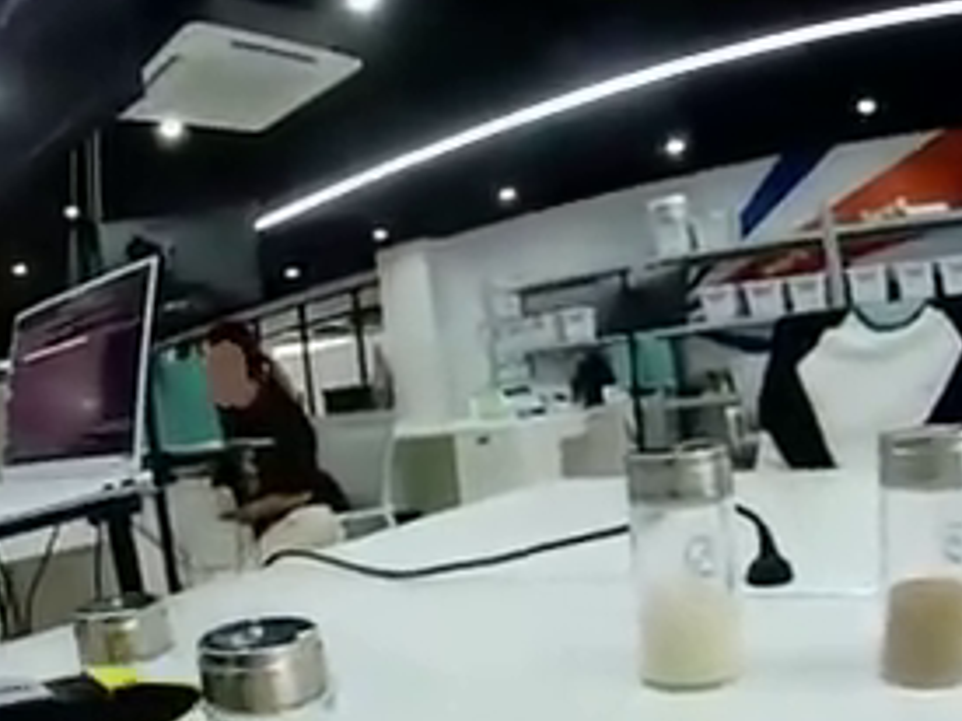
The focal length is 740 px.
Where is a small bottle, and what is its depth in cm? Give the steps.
Position in the image: (676, 491)
Opposite edges: (635, 568), (733, 563)
Apparent size = √((733 − 635)² + (568 − 563)²) = 98 px
Physical size ≈ 5.0 cm
Depth = focal length × physical size / apparent size = 740 × 5.0 / 98 = 37.8 cm
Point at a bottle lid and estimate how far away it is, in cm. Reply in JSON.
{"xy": [942, 456], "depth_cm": 28.6}
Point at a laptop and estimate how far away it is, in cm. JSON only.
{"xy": [78, 355], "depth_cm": 81.6}
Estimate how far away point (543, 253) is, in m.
5.850
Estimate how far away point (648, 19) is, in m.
3.477
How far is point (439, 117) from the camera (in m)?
4.547
